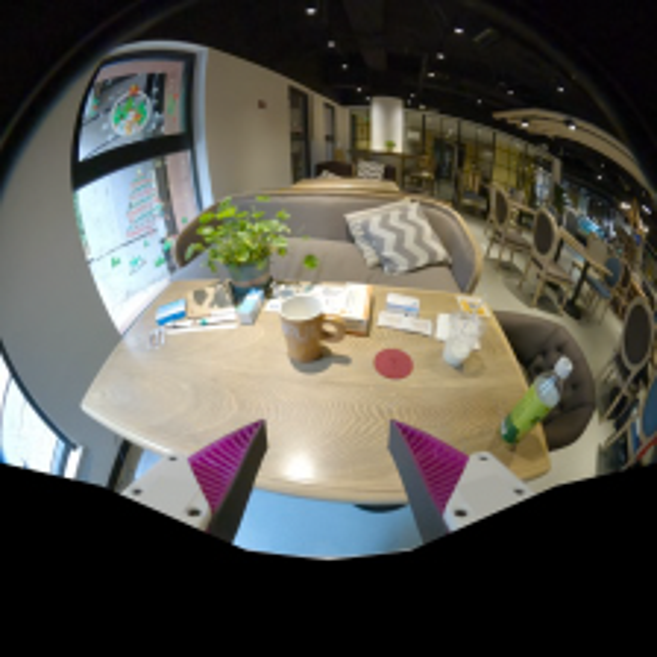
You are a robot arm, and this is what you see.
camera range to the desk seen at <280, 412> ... 467 mm
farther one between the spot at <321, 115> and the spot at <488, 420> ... the spot at <321, 115>
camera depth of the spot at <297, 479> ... 365 mm
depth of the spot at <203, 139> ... 1354 mm
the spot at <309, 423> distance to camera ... 448 mm
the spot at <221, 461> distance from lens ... 95 mm
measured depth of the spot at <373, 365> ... 557 mm
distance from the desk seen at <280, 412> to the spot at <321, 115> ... 5238 mm
